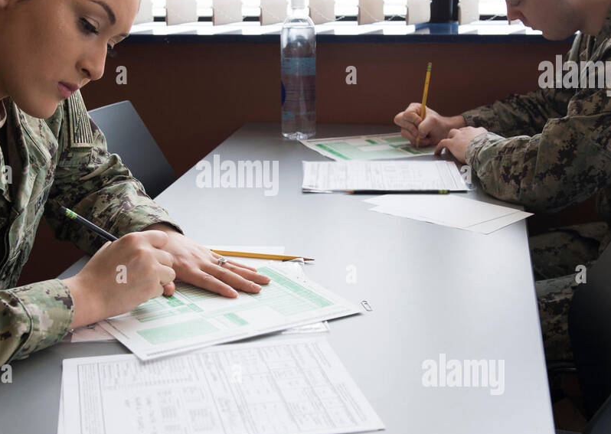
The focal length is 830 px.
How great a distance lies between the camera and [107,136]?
1908 mm

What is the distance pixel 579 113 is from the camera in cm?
169

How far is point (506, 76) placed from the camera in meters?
2.35

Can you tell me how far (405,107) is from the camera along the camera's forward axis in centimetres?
243

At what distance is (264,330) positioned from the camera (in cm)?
103

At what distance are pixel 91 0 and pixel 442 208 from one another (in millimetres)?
808

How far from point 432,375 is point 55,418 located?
1.37 feet

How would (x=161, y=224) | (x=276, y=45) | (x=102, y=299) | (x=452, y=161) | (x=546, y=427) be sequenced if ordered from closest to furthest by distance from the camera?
(x=546, y=427) → (x=102, y=299) → (x=161, y=224) → (x=452, y=161) → (x=276, y=45)

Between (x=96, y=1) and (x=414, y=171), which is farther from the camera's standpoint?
(x=414, y=171)

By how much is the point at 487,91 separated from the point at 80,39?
1513 millimetres

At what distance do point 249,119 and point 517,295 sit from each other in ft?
4.84

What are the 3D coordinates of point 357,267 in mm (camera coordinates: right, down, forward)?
(79, 78, 1286)

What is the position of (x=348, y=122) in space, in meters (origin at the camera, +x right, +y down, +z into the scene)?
(0.13, -0.28, 2.48)

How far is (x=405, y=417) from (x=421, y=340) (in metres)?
0.19

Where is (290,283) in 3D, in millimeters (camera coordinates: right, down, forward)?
(-22, 96, 1198)

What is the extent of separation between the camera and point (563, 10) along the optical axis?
1892 millimetres

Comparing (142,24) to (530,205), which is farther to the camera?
(142,24)

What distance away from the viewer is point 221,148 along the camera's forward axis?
2088mm

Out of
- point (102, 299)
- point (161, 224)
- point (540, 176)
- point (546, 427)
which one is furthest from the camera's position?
point (540, 176)

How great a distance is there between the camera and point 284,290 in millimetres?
1171

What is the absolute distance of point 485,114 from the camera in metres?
2.16

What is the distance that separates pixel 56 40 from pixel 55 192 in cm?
48

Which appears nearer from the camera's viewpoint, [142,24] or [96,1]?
[96,1]
